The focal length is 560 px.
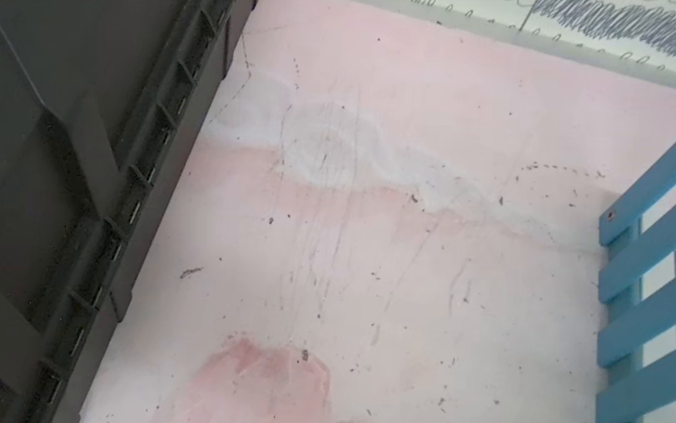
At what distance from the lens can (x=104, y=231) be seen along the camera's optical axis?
8.28 inches

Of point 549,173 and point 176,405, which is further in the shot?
point 549,173

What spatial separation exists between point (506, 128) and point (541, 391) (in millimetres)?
178

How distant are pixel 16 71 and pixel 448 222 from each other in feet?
0.91

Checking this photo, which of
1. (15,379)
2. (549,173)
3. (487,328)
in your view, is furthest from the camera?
(549,173)

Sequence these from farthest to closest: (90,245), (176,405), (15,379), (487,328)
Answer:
(487,328)
(176,405)
(90,245)
(15,379)

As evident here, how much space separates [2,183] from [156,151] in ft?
0.31

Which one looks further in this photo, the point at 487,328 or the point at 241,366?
the point at 487,328

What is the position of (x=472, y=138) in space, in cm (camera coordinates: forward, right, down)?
(42.2, 8.7, -4.3)

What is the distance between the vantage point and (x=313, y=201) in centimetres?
37.0

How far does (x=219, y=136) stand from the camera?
383 mm

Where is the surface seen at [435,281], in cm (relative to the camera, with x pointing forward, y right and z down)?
(35.6, 5.6, 4.2)

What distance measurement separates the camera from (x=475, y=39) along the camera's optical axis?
1.561ft

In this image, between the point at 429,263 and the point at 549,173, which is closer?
the point at 429,263

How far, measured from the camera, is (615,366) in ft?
1.10

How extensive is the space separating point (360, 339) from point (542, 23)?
0.31m

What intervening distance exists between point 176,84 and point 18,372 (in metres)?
0.14

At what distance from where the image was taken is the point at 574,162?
42.6 cm

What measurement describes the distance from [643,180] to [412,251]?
133mm

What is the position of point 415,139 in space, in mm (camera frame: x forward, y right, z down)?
(413, 49, -43)

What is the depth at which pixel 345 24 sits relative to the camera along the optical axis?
1.512ft

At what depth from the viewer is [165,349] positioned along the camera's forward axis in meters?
0.30

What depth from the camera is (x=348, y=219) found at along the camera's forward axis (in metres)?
0.37
